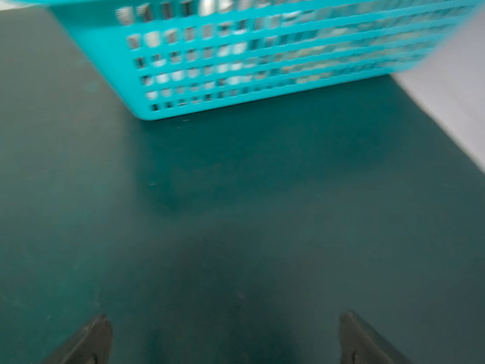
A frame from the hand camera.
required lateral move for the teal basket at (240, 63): right
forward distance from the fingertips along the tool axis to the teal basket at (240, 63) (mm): 137
